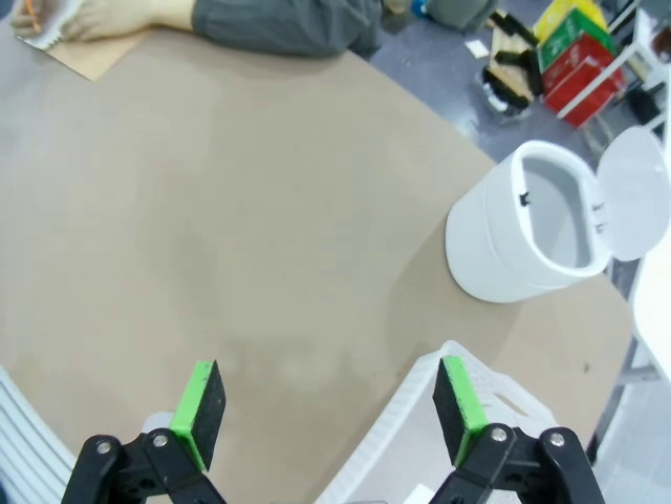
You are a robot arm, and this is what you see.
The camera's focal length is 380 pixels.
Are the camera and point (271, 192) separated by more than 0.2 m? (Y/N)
Y
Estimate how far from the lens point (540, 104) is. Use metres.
1.810 m
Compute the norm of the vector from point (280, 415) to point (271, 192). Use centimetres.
22.9 cm
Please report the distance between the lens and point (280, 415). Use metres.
0.343 m
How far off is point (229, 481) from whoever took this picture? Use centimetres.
31.6 cm
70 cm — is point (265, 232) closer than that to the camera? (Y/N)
Y
